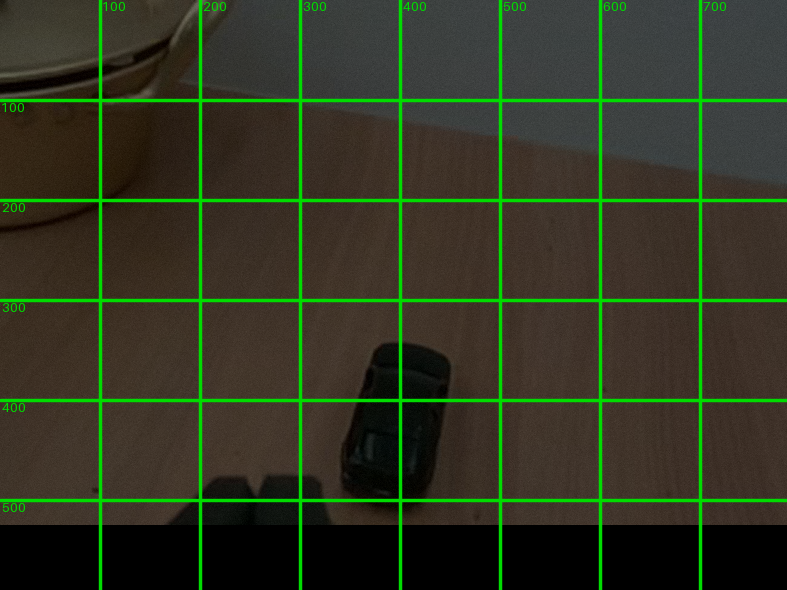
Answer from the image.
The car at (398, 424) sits 0.28m from the camera.
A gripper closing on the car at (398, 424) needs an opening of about 0.03m.
